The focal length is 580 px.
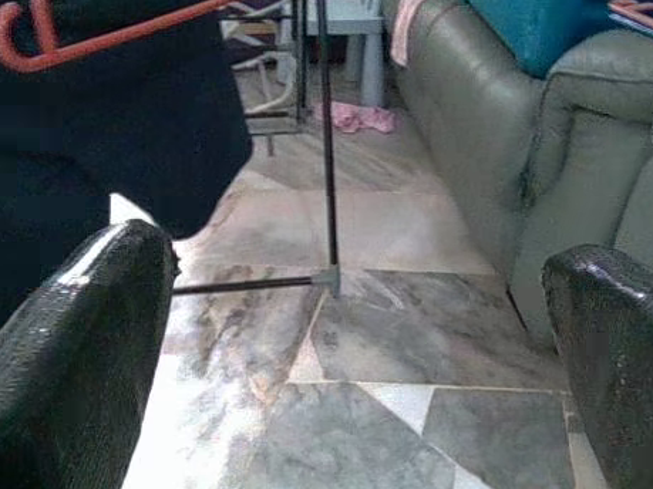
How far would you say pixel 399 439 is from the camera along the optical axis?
921 mm

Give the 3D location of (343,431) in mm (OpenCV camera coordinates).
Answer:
(28, 306, 934)

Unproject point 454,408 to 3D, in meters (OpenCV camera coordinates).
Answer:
(0.217, 0.278, 0.966)

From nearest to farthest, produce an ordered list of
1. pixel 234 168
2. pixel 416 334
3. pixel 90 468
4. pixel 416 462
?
pixel 90 468
pixel 234 168
pixel 416 462
pixel 416 334

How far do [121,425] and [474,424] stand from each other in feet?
3.101

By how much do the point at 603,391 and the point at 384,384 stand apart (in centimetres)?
95.6

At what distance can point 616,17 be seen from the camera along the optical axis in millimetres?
801

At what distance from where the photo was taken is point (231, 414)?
3.153 feet

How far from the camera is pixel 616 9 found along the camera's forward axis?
80.0cm

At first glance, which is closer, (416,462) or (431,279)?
(416,462)

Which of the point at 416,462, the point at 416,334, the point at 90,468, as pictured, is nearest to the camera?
the point at 90,468

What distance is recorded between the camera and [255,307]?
1162mm

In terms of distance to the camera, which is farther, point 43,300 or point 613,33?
point 613,33

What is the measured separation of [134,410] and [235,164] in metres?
0.669

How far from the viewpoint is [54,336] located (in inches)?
2.54

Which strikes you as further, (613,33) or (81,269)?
(613,33)

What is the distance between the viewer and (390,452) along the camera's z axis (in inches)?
35.57

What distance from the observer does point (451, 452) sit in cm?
90.2

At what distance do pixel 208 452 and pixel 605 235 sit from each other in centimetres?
67.7

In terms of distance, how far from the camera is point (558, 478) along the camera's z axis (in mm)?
866

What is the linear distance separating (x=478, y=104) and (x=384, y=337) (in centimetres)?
46.6

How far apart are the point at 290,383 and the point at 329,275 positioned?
263 mm

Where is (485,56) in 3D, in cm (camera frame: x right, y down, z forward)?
(29.9, -35.3, 108.5)
